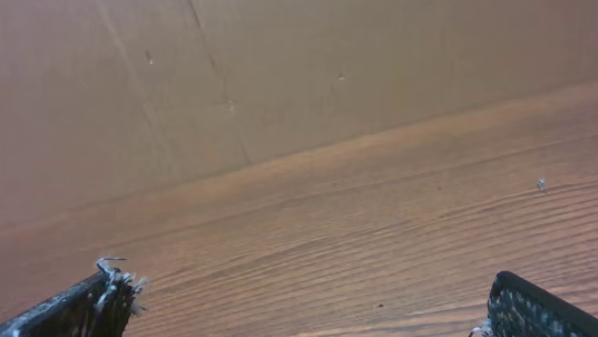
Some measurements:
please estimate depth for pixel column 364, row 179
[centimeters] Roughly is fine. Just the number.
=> 50
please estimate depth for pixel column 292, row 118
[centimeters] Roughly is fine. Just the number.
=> 62
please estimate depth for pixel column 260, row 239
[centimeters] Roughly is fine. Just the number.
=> 45
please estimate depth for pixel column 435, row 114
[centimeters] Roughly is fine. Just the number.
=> 60
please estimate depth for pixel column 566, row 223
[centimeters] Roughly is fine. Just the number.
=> 32
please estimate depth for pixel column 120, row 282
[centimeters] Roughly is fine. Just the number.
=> 9
